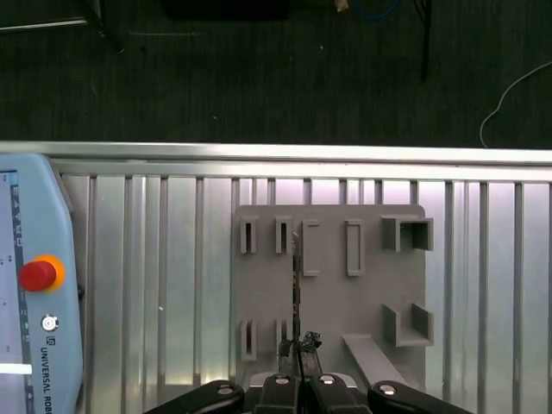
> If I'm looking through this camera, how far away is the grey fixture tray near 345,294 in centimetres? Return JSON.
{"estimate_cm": 36.9}
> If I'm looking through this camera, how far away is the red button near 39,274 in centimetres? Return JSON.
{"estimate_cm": 31.6}
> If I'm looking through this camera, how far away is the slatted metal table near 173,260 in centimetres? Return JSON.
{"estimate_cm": 37.4}
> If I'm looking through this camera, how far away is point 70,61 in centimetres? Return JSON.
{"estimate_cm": 117.6}
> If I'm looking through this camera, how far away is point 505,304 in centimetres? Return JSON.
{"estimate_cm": 37.9}
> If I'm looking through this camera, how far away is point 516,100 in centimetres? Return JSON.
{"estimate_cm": 118.5}
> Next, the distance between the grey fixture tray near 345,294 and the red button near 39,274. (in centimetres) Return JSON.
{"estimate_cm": 30.3}
